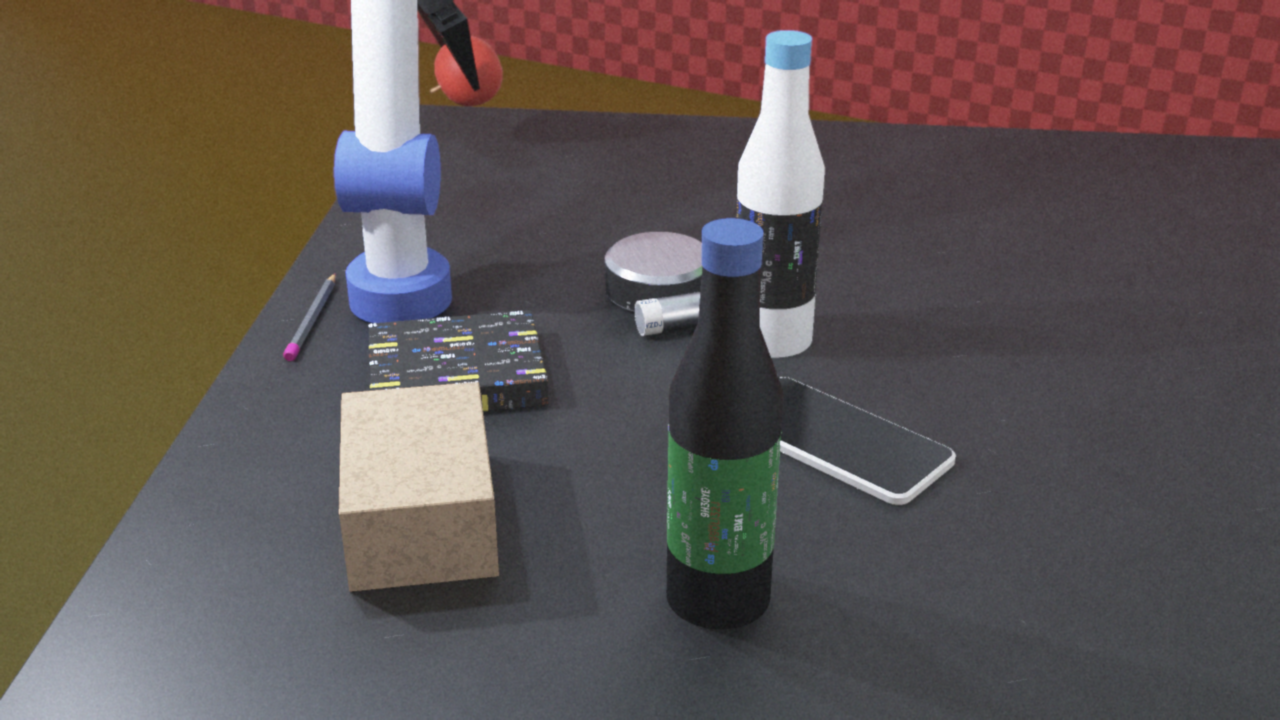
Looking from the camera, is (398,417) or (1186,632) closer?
(1186,632)

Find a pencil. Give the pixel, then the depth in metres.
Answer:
(309, 320), 1.080 metres

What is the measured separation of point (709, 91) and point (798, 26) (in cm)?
34.4

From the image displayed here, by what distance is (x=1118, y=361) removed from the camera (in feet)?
3.435

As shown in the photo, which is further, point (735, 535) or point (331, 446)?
point (331, 446)

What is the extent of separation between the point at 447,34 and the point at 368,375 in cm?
34.7

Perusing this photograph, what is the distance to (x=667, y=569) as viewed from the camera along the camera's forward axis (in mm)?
808

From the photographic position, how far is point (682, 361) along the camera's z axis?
2.437 ft

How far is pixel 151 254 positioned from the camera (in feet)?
10.553

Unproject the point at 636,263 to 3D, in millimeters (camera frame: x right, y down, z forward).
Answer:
(-3, -74, 1103)

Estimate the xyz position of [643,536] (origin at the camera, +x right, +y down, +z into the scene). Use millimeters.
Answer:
(2, 107, 869)

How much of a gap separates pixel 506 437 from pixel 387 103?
261 millimetres

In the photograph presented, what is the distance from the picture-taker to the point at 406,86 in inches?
40.50

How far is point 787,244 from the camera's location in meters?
1.003

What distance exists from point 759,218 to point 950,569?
288 millimetres

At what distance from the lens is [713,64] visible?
4.056 m

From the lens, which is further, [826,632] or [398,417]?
[398,417]

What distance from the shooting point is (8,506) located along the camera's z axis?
7.917 ft

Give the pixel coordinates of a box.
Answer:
(463, 357)
